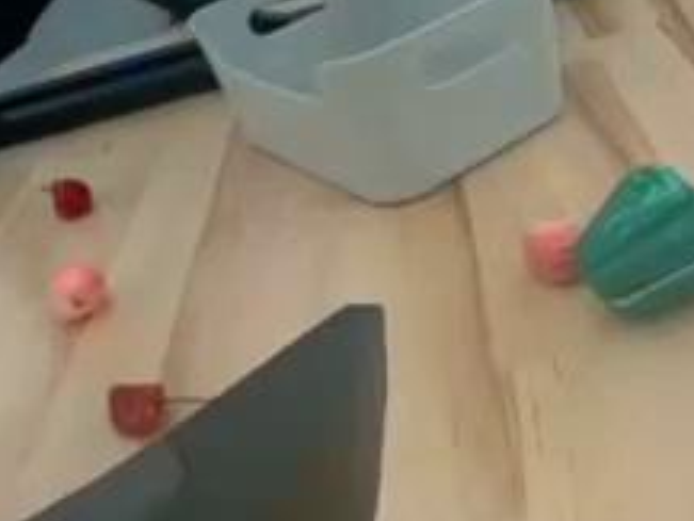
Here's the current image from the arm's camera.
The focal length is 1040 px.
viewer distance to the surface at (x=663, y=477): 31.0 cm
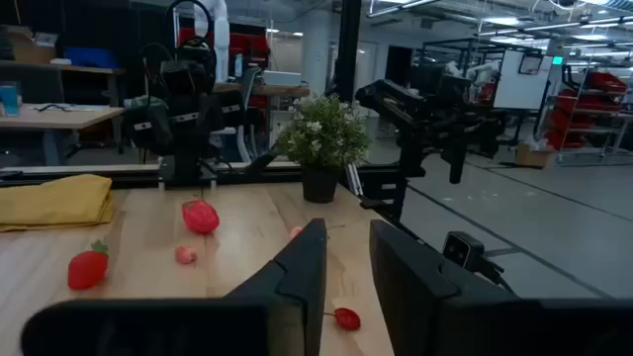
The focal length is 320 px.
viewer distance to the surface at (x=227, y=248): 48.3 cm
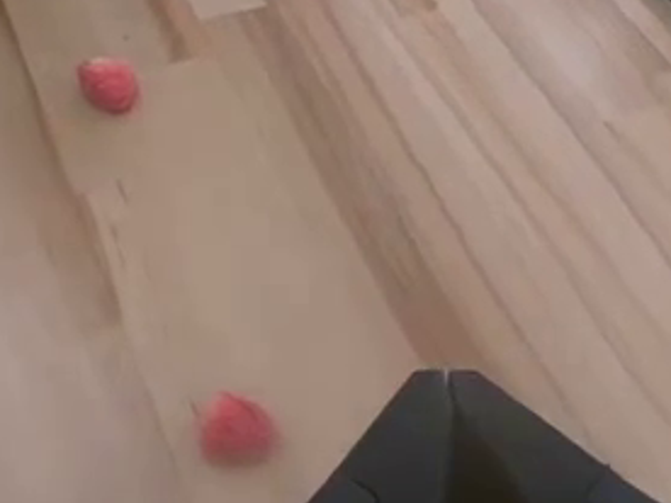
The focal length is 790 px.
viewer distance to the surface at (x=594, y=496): 6.8 cm
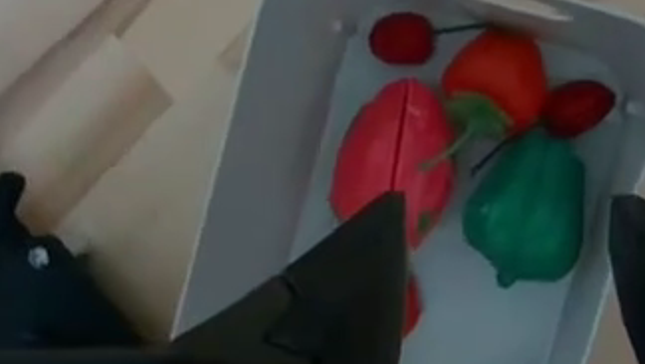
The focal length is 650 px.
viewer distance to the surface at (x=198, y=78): 31.4 cm
